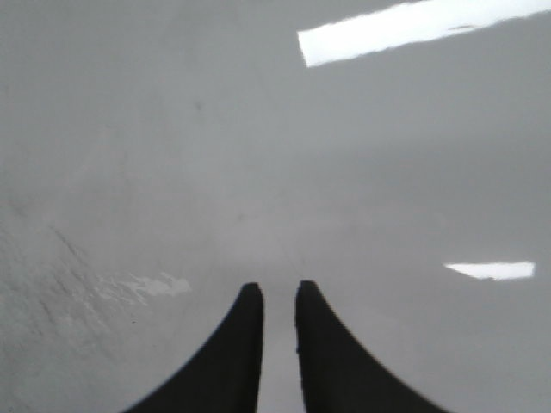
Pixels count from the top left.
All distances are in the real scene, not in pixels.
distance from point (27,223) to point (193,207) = 5.1 in.
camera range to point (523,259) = 8.7 in.
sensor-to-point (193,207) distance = 10.6 in.
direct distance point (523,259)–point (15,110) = 13.7 in.
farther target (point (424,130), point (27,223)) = Point (27,223).
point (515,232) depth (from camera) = 8.7 in.
